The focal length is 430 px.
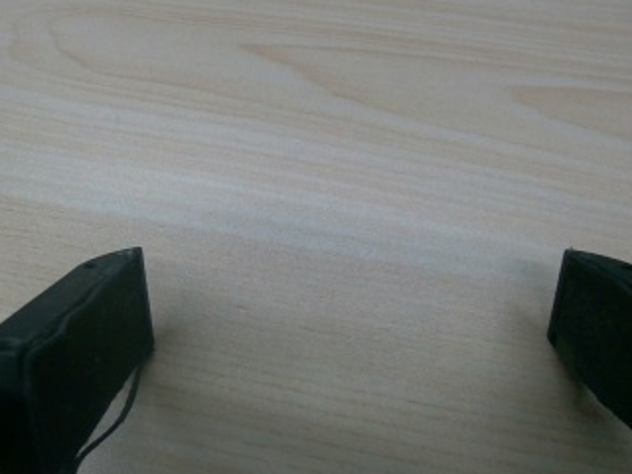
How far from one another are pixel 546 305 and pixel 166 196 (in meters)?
0.102

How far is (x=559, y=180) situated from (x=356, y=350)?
0.252 ft

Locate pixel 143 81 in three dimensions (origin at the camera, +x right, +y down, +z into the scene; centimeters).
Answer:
(-5.6, -5.0, 13.7)

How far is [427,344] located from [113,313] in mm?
68

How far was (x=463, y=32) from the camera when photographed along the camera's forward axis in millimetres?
150

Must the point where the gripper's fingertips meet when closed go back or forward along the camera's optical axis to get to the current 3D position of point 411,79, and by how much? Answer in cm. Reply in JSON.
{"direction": "forward", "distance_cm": 2.7}

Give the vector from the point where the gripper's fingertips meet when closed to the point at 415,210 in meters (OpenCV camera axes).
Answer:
(0.019, -0.016, 0.004)

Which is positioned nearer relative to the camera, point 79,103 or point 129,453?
point 129,453

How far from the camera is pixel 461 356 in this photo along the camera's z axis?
3.89 inches

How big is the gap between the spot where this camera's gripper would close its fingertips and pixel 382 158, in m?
0.035

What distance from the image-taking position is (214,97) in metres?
0.134

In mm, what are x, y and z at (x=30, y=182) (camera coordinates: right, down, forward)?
(-80, -15, 119)

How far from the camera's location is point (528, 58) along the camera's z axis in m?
0.145

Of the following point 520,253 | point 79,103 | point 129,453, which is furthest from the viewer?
point 79,103

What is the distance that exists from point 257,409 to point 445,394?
41 millimetres

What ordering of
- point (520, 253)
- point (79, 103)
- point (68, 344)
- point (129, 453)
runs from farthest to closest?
1. point (79, 103)
2. point (520, 253)
3. point (129, 453)
4. point (68, 344)

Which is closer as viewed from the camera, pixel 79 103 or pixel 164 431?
pixel 164 431

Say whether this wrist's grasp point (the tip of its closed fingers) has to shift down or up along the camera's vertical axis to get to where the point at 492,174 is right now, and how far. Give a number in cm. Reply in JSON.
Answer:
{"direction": "up", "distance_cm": 2.6}

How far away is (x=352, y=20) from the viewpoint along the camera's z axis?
15.1 centimetres

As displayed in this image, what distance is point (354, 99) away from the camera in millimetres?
134

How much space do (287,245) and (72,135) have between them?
0.075 m

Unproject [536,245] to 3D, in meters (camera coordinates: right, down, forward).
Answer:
(0.057, 0.002, 0.112)

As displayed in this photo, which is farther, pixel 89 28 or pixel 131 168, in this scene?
pixel 89 28

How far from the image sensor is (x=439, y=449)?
0.295 feet

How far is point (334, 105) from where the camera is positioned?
13.3 cm

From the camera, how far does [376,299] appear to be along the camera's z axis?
0.344ft
